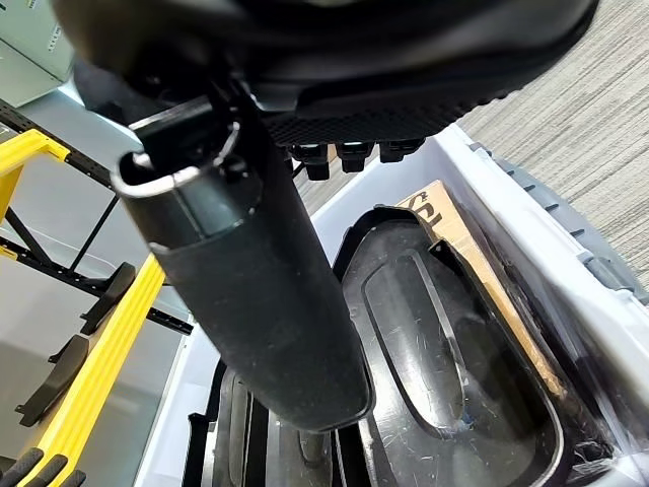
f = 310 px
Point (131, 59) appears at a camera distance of 2 inches.
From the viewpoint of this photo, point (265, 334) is 3 inches away.
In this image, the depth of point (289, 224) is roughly 3 inches.
